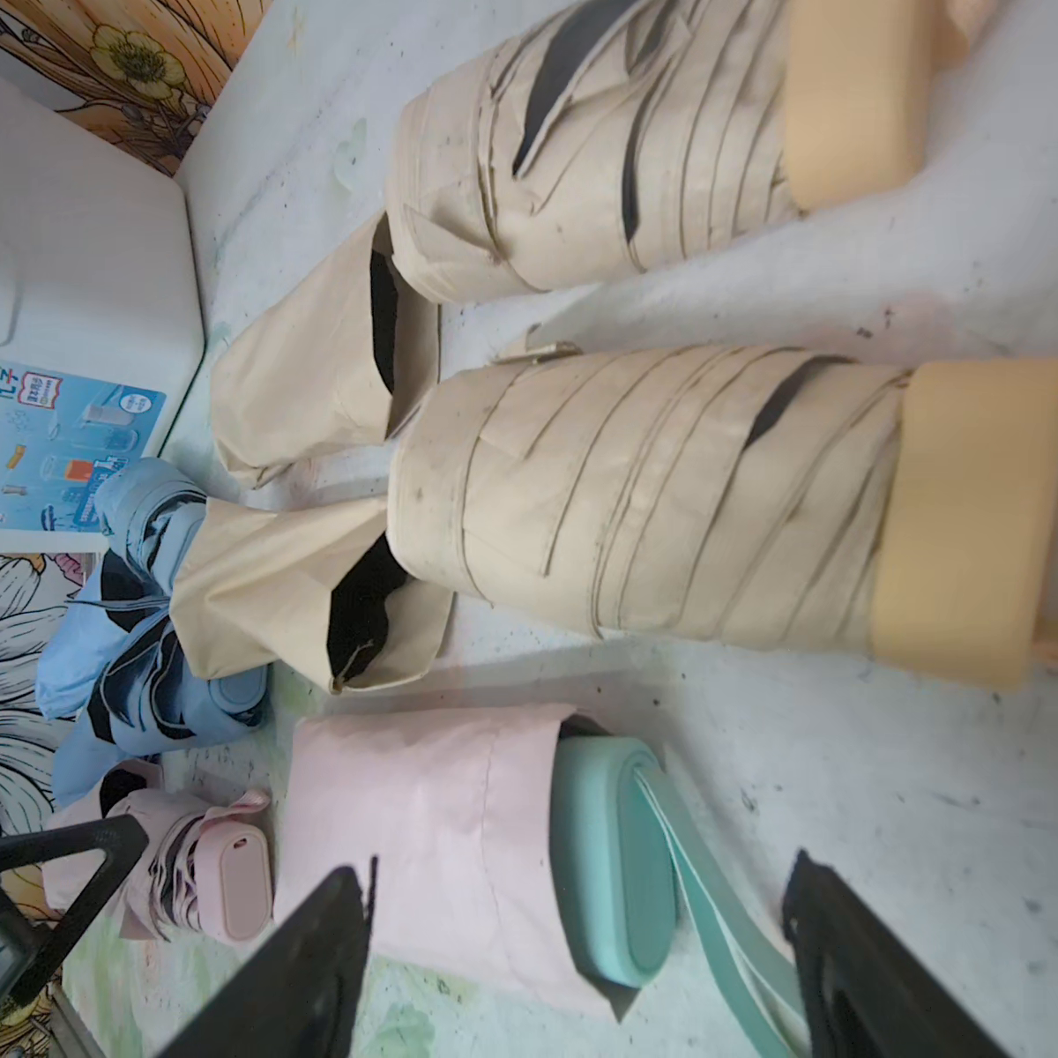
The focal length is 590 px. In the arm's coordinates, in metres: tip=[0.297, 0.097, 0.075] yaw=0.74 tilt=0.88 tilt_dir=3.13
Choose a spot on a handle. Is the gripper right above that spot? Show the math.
Handle: at (611, 860)
Spot straight below the gripper: (774, 793)
Error right in the picture ≈ -0.028 m
Error up in the picture ≈ -0.013 m
Picture right, in the arm's axes = (cos(yaw), sin(yaw)) = (cos(0.74), sin(0.74)) = (0.738, 0.674)
Picture up, in the arm's axes = (-sin(yaw), cos(yaw)) = (-0.674, 0.738)
Move = error right · picture right + error up · picture up = -0.028 · (0.738, 0.674) + (-0.013) · (-0.674, 0.738) = (-0.012, -0.028) m
New position = tip + move = (0.297, 0.097) + (-0.012, -0.028) = (0.285, 0.069) m
Distance to move = √((-0.012)² + (-0.028)²) = 0.030 m
Lined up (within 0.02 m)? 0.030 ≥ 0.02, so no
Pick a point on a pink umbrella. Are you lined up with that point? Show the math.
Pink umbrella: at (190, 860)
Spot straight below the gripper: (774, 793)
Error right in the picture ≈ -0.292 m
Error up in the picture ≈ -0.078 m
Picture right, in the arm's axes = (cos(yaw), sin(yaw)) = (cos(0.74), sin(0.74)) = (0.738, 0.674)
Picture up, in the arm's axes = (-sin(yaw), cos(yaw)) = (-0.674, 0.738)
Move = error right · picture right + error up · picture up = -0.292 · (0.738, 0.674) + (-0.078) · (-0.674, 0.738) = (-0.163, -0.254) m
New position = tip + move = (0.297, 0.097) + (-0.163, -0.254) = (0.134, -0.157) m
Distance to move = √((-0.163)² + (-0.254)²) = 0.302 m
Lined up (within 0.02 m)? 0.302 ≥ 0.02, so no
